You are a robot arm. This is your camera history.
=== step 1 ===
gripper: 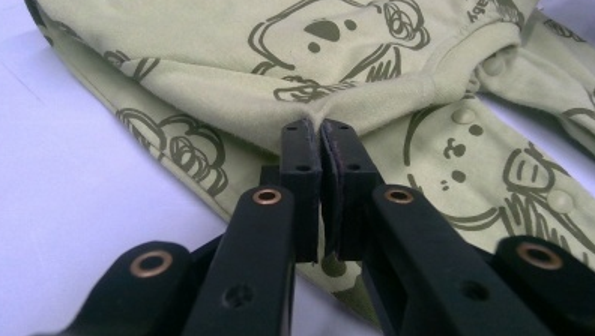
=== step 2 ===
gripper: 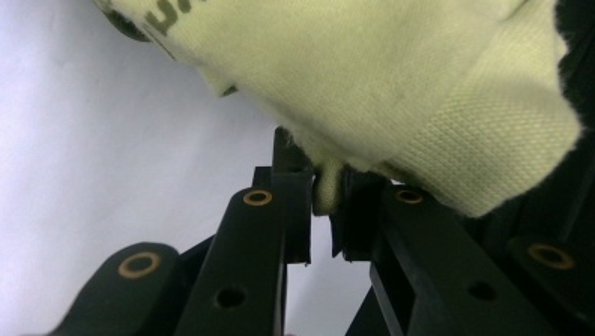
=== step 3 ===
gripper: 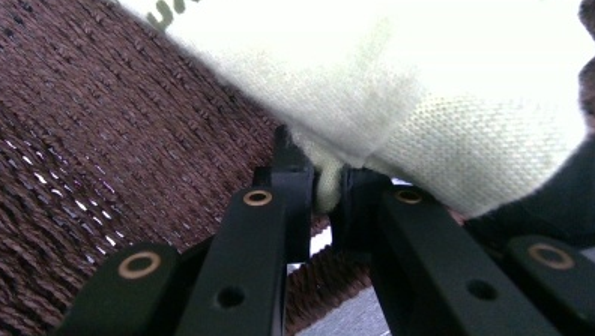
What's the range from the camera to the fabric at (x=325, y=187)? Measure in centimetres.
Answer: The fabric at (x=325, y=187) sits about 9.4 cm away.
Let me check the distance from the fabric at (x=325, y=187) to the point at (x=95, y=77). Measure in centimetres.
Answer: About 18.0 cm.
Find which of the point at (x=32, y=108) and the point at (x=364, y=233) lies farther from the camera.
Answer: It would be the point at (x=32, y=108).
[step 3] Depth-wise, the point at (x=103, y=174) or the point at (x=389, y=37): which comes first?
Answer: The point at (x=389, y=37).
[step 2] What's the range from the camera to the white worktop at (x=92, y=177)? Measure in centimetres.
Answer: I'd say 12.0 cm.
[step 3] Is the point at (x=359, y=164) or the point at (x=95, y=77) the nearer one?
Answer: That would be the point at (x=359, y=164).
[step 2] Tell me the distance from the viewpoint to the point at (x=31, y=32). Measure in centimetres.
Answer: I'd estimate 10.5 cm.
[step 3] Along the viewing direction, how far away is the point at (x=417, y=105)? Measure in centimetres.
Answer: 7.1 cm from the camera.
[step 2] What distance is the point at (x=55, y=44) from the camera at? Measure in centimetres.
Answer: The camera is 10.7 cm from the point at (x=55, y=44).
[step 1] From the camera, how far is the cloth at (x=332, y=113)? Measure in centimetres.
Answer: Roughly 11.0 cm.
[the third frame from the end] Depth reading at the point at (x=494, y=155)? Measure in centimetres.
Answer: It's about 13.4 cm away.
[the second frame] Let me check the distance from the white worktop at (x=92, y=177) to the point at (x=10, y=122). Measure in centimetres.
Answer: Roughly 3.1 cm.
